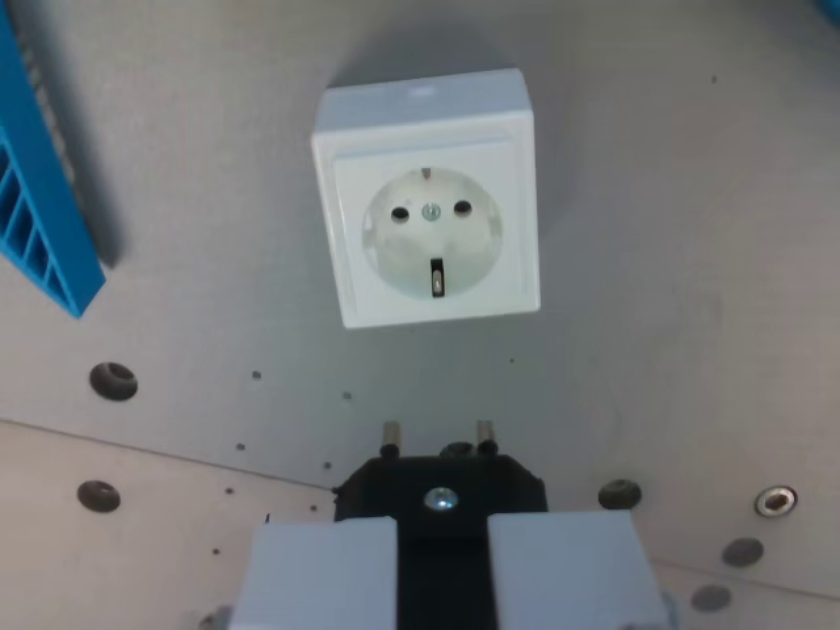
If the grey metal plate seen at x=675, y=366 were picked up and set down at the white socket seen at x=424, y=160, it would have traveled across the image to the left.
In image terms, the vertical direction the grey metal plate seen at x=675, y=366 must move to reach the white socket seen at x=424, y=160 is up.
